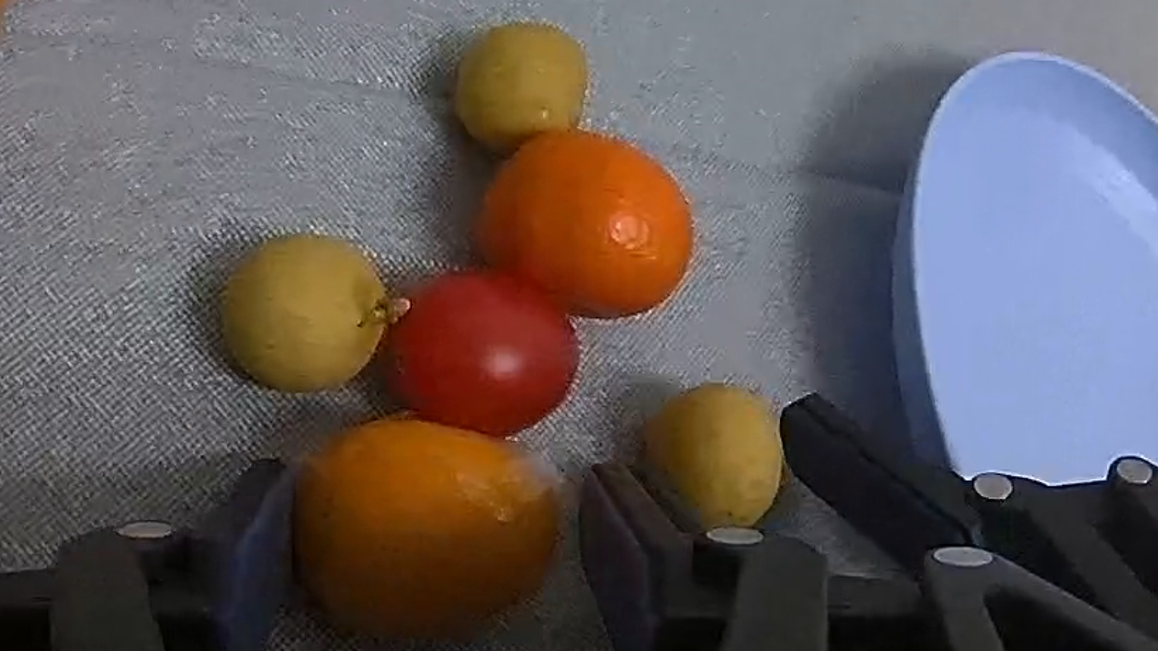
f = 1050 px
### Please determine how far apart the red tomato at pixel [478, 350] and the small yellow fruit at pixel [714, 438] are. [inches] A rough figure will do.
About 2 in.

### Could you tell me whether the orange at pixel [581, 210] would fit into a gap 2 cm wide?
No.

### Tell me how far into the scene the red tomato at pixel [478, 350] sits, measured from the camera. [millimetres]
About 174 mm.

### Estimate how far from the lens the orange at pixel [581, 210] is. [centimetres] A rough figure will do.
About 18 cm.

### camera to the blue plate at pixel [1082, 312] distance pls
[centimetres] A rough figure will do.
About 27 cm.

